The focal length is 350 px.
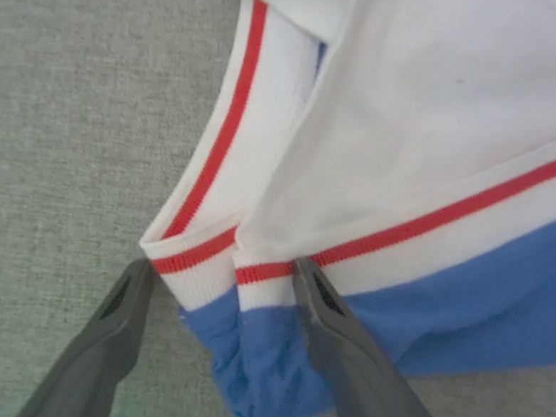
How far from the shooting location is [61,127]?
0.096 m

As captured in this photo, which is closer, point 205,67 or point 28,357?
point 28,357

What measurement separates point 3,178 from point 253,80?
0.254 feet

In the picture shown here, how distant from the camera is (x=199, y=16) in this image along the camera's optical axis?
11.1 centimetres

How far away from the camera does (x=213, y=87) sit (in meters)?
0.105

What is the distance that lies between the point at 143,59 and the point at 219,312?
0.258 feet

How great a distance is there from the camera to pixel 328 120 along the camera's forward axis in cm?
10.4

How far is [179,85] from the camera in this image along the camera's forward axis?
0.104m

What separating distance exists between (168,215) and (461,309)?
0.276 ft

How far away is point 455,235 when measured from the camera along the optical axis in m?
0.107

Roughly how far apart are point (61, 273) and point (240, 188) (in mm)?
54

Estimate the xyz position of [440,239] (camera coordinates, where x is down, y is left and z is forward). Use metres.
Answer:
(0.009, -0.046, 0.106)

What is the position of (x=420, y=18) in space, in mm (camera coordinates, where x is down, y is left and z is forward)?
(-54, -40, 106)

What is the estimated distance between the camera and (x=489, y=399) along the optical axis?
0.334 feet

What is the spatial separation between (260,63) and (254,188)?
3.9 centimetres

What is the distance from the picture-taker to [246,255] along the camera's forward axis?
0.097m

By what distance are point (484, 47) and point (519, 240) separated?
0.186ft

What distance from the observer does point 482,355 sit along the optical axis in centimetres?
10.1

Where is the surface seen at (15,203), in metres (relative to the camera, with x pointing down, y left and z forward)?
(-0.001, 0.073, 0.090)

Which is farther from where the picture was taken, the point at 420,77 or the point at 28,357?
the point at 420,77
